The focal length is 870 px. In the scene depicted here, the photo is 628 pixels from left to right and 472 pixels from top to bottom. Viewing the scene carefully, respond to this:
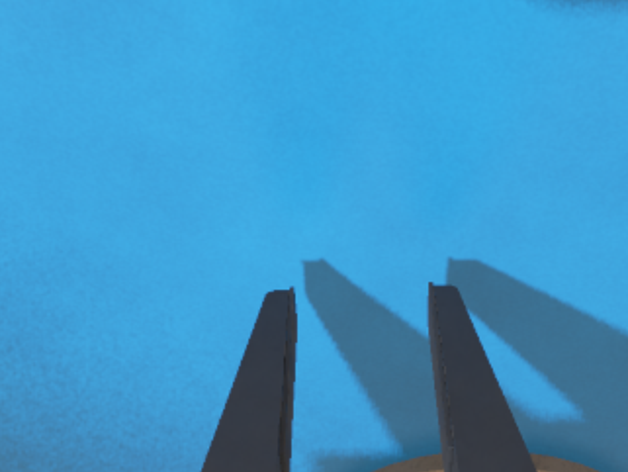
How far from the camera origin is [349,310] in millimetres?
168

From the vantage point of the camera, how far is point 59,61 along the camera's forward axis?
13.2cm

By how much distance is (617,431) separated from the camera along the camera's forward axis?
0.623ft

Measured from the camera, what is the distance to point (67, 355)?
18.4cm

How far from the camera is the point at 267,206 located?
150mm
